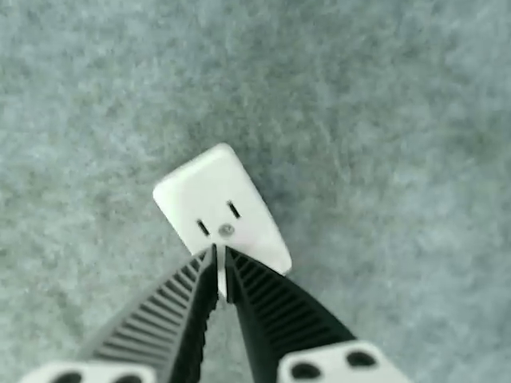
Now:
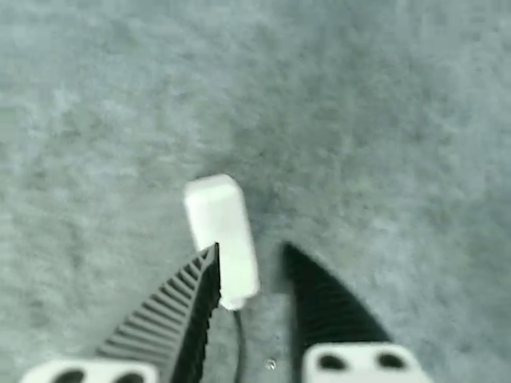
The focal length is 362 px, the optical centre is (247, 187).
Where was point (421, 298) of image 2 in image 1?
[489, 251]
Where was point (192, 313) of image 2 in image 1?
on the gripper
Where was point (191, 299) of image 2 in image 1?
on the gripper
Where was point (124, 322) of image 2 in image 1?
on the gripper
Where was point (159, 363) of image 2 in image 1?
on the gripper
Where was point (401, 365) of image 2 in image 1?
on the gripper
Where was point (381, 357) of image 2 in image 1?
on the gripper
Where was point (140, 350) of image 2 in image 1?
on the gripper
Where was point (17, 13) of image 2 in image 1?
out of view
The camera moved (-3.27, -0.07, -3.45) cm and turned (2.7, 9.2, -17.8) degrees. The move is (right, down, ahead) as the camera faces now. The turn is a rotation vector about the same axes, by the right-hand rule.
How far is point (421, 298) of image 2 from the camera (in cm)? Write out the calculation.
Match in image 1: (489, 251)
Lens distortion: small
Corrected for the turn = (489, 251) rotated by (-2.7, -9.2, 17.8) degrees = (385, 320)
Parallax in x = 385 − 421 = -36 px
Pixels from centre = 385 − 247 = 138 px
Depth = (focal length × move right − pixels from centre × move ahead) ÷ parallax = (362 × (-3.27) − 138 × (-3.45)) ÷ (-36) = (-1183.74 − (-476.1)) ÷ (-36) = -707.64 ÷ (-36) = 19.7 cm
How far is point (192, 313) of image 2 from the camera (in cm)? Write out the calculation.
Match in image 1: it moves with the camera, so can't triangulate
Estimated depth ≈ 8.8 cm
